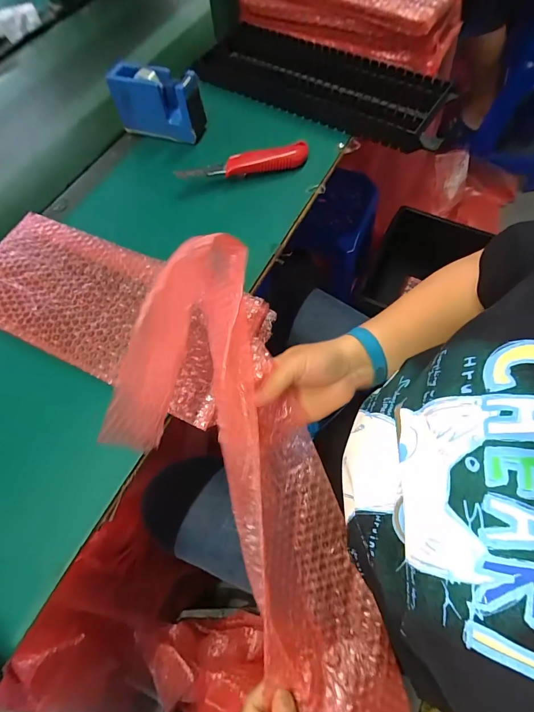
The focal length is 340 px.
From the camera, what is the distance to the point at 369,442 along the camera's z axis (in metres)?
0.309

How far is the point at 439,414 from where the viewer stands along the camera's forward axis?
221mm

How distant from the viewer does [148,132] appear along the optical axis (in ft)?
1.801

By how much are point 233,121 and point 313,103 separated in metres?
0.143

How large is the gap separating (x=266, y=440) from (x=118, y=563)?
709 mm

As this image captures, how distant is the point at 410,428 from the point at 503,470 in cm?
6.5

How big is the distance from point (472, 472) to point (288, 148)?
48.7cm

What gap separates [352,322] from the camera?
582mm

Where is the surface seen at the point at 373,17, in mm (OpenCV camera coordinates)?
(174, -552, 547)

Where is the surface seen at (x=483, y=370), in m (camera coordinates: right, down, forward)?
(0.133, 0.009, 0.207)

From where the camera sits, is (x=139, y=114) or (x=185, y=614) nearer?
(x=139, y=114)

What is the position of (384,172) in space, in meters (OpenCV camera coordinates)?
(0.426, -0.663, 1.215)

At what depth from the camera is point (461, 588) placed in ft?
0.582

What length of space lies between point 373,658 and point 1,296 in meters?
0.562

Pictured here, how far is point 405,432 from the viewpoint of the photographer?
0.246 meters

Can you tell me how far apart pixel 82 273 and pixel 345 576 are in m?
0.452

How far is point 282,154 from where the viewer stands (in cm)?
48.5

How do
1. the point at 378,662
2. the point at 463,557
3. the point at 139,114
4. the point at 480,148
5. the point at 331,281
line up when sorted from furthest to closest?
the point at 480,148, the point at 331,281, the point at 139,114, the point at 378,662, the point at 463,557

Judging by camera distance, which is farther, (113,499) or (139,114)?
(139,114)

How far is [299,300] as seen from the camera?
1198 mm

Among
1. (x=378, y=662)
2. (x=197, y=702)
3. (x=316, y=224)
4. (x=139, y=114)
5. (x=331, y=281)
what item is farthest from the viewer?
(x=331, y=281)

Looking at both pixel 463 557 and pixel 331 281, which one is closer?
pixel 463 557

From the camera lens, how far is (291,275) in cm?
115.0
